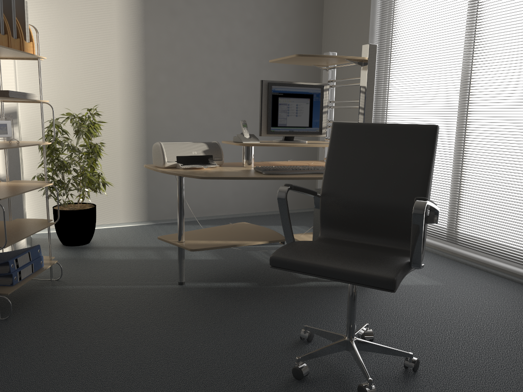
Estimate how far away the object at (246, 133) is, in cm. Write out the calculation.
Edge pixels: (233, 140), (259, 140)
True span ≈ 17.8 cm
Span in pixels = 259 - 233 = 26 px
Focal length ≈ 450 px
Depth = focal length * true span / span in pixels = 450 * 17.8 / 26 = 308.1 cm
